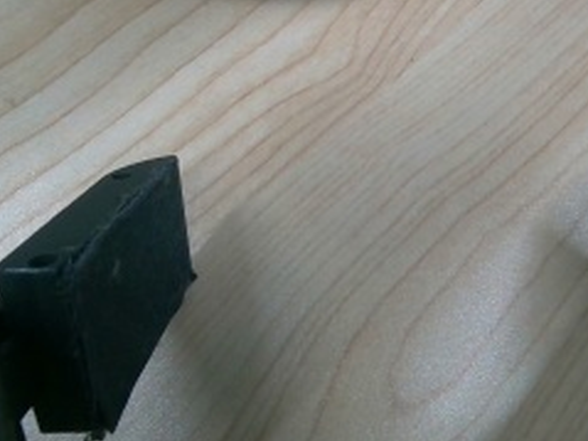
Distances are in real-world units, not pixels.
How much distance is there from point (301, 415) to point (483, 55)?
86 mm

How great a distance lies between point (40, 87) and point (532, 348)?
0.117 meters

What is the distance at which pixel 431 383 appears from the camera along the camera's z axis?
92 millimetres

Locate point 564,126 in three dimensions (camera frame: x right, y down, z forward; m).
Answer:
(0.059, -0.020, 0.109)

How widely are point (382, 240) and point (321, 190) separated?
16mm

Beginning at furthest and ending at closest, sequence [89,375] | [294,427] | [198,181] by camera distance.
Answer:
1. [198,181]
2. [294,427]
3. [89,375]

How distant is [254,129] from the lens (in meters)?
0.116

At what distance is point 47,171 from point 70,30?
3.7 centimetres

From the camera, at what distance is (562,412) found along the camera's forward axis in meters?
0.088

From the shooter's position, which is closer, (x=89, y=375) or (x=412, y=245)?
(x=89, y=375)

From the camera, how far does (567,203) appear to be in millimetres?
102

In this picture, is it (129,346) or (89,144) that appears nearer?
(129,346)

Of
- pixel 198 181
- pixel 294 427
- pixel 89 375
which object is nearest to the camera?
pixel 89 375

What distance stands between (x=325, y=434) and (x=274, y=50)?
0.083m

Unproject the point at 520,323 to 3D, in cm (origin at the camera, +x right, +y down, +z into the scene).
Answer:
(4.2, 1.9, 9.4)

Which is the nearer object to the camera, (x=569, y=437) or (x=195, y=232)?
(x=569, y=437)

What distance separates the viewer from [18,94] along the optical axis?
12.5cm

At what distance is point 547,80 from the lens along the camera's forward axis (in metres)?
0.114

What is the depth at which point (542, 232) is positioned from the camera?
10.0 centimetres

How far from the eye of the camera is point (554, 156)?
0.349 feet

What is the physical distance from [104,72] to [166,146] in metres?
0.025

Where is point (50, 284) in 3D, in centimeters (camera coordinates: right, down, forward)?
(-2.7, 0.7, 6.4)

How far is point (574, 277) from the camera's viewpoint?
0.096 meters
